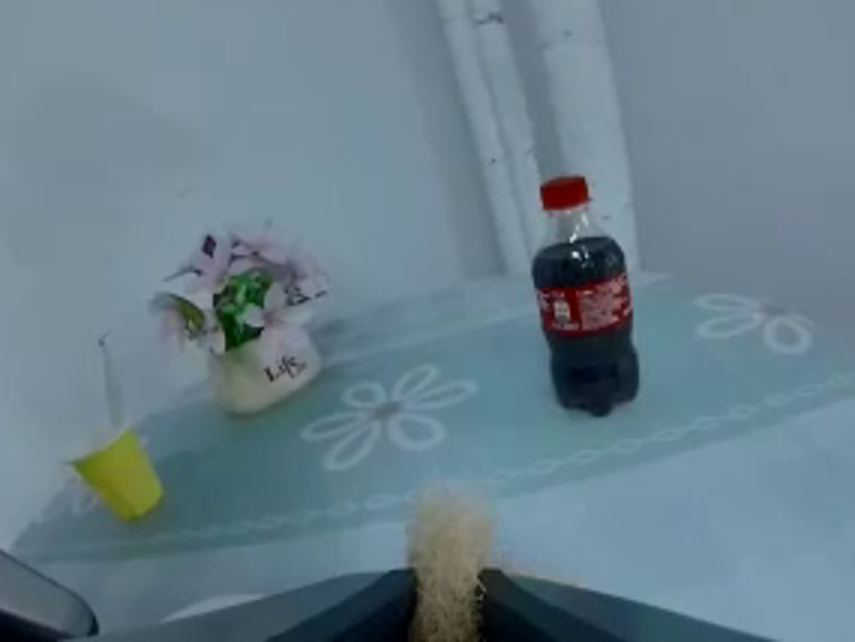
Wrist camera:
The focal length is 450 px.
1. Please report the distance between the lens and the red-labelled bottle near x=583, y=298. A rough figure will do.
Somewhere near 27 cm.
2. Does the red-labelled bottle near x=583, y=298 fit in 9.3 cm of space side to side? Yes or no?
yes
